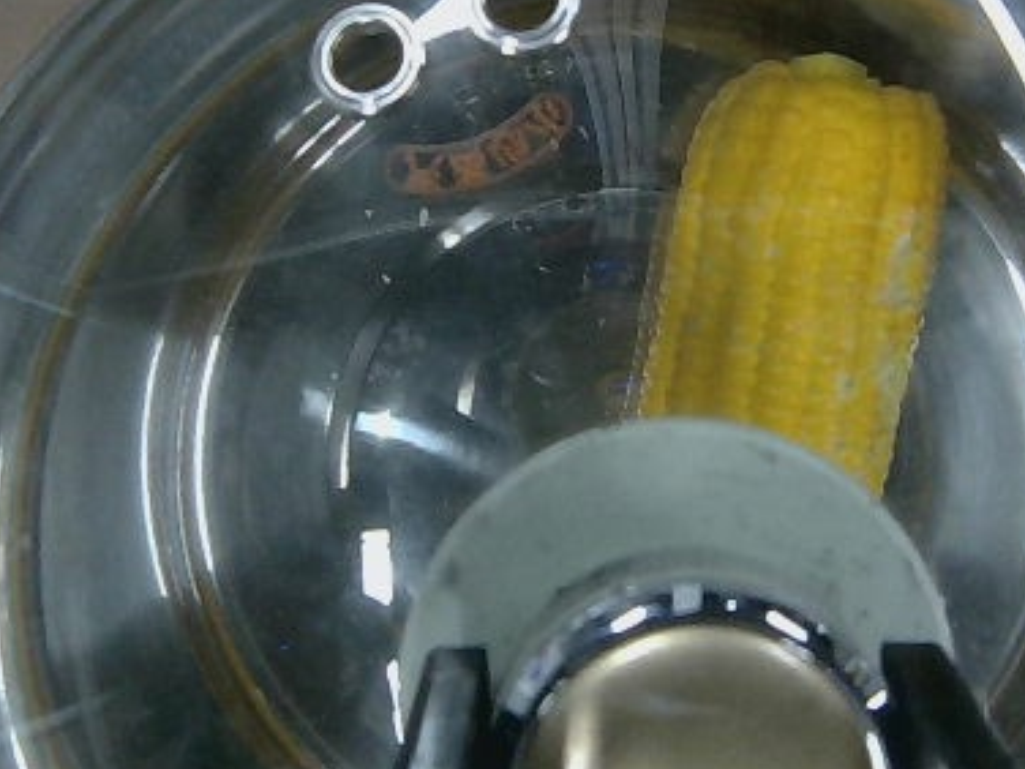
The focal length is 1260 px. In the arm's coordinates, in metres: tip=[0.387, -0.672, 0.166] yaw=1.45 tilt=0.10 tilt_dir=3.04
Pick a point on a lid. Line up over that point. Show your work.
Lid: at (374, 77)
Spot straight below the gripper: (685, 721)
Offset right in the image ≈ -0.047 m
Offset up in the image ≈ 0.091 m
Image right, in the arm's axes = (cos(yaw), sin(yaw)) = (cos(1.45), sin(1.45)) = (0.121, 0.993)
Image up, in the arm's axes = (-sin(yaw), cos(yaw)) = (-0.993, 0.121)
Move = offset right × image right + offset up × image up = -0.047 × (0.121, 0.993) + 0.091 × (-0.993, 0.121) = (-0.096, -0.036) m
Target = tip + move = (0.387, -0.672) + (-0.096, -0.036) = (0.291, -0.708) m
Length of the move = √((-0.096)² + (-0.036)²) = 0.103 m
Lined up already (within 0.02 m)? 0.103 ≥ 0.02, so no
